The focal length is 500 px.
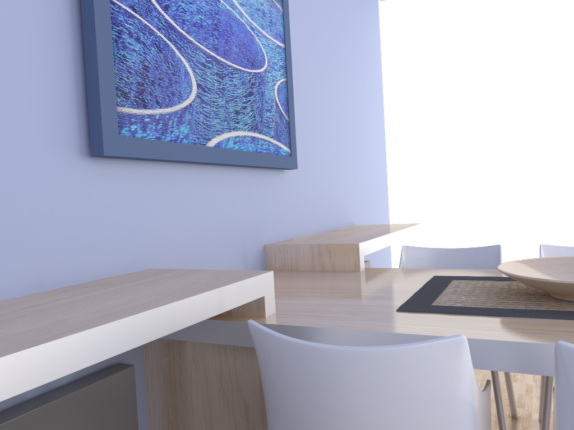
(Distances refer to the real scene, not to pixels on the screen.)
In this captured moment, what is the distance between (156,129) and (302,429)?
1.02 m

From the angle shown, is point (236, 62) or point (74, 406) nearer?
point (74, 406)

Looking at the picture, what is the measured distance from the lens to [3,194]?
1.20m

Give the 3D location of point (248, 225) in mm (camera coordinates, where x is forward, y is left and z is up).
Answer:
(2192, 172, -48)

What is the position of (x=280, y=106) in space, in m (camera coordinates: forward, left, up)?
(2.36, 0.03, 0.52)

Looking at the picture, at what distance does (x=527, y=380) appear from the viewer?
2.67 meters

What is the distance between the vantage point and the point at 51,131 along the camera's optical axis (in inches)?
52.0

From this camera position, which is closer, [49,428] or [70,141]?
[49,428]

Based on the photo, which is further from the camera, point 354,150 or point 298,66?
point 354,150

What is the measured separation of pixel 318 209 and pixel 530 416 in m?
1.47

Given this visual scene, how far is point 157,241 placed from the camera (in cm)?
167

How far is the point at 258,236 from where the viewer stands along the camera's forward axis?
89.4 inches

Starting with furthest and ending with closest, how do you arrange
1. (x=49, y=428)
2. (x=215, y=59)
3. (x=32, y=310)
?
(x=215, y=59)
(x=49, y=428)
(x=32, y=310)

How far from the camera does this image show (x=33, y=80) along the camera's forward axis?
128 centimetres

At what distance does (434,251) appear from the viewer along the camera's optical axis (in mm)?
2363

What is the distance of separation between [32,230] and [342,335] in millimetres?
822

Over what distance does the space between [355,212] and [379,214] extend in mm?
599

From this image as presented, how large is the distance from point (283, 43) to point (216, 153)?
854mm

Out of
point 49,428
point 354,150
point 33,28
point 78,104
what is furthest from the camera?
point 354,150

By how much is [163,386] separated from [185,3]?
1293mm

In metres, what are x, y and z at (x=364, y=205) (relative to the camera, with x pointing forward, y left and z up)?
(3.65, -0.57, 0.07)

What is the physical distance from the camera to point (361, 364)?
88 centimetres

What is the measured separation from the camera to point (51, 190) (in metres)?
1.31
